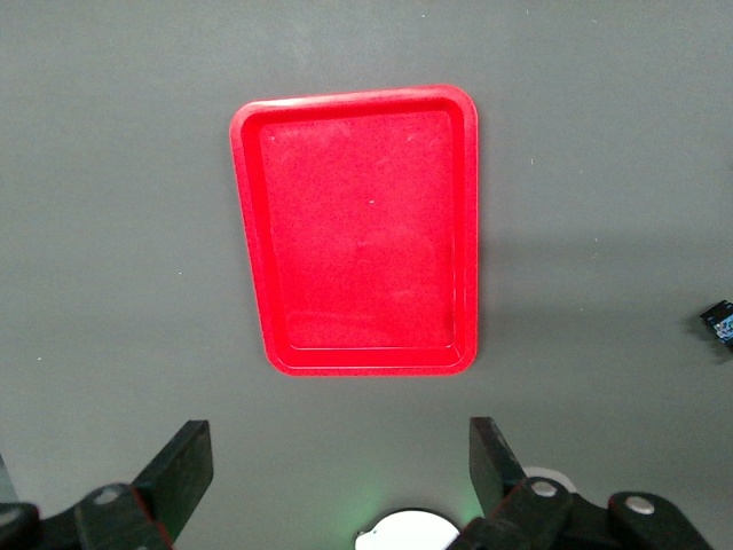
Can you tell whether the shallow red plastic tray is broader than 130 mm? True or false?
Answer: True.
